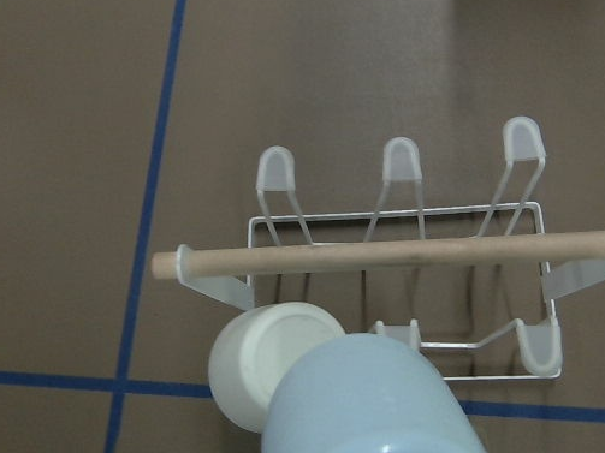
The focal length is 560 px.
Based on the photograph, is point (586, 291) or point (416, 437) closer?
point (416, 437)

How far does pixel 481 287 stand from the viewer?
1.384ft

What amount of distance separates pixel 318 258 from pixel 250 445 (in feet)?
0.714

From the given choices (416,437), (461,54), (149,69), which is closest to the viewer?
(416,437)

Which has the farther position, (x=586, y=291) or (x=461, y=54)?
(x=461, y=54)

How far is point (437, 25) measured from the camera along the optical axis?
47.8 centimetres

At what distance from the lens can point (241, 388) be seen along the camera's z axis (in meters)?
0.275

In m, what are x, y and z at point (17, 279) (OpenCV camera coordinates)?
(-0.236, 0.044, 0.477)

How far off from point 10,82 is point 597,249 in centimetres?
50.7

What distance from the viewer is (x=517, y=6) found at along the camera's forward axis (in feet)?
1.548

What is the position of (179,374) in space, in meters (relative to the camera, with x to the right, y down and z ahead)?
(-0.095, 0.115, 0.440)

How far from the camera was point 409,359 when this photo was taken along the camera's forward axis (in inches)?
6.74

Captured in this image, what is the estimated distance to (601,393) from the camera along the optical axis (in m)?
0.394

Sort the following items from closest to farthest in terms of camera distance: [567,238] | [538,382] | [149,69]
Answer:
1. [567,238]
2. [538,382]
3. [149,69]

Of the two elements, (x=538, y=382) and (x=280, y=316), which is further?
(x=538, y=382)

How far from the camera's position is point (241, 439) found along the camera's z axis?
42.2 cm

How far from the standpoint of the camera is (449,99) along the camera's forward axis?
46.1 cm

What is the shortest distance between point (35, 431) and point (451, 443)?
41.1 centimetres

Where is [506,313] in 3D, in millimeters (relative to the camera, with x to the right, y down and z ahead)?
(155, 66, 415)

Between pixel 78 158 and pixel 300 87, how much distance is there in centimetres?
20.2

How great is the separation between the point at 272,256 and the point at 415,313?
0.192m

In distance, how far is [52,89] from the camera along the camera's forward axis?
51.5cm

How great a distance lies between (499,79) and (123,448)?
421mm
